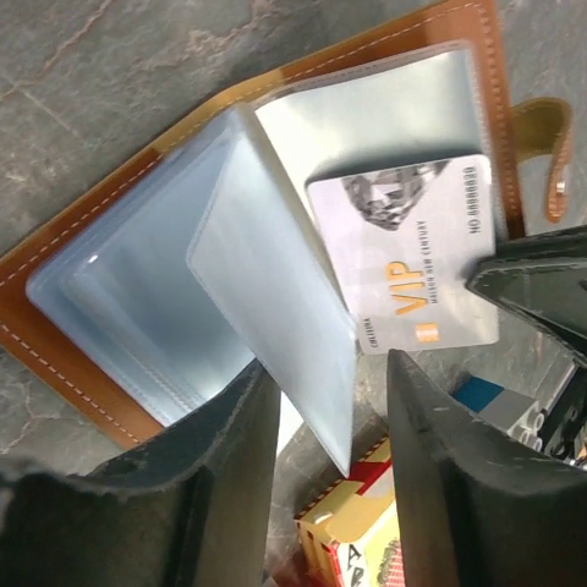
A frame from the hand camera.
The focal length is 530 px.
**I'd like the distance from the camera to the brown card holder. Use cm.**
16.6

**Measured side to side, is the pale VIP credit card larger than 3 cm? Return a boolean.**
True

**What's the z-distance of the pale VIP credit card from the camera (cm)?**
16.6

